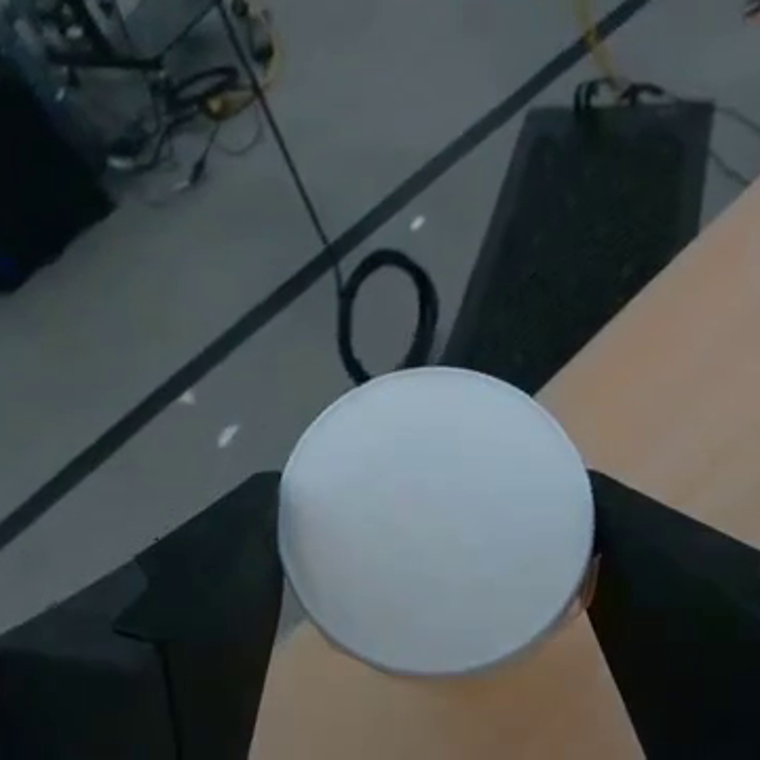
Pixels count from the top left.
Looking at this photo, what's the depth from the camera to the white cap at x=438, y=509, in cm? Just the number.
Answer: 9.2
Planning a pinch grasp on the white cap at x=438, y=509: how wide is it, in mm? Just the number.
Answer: 42
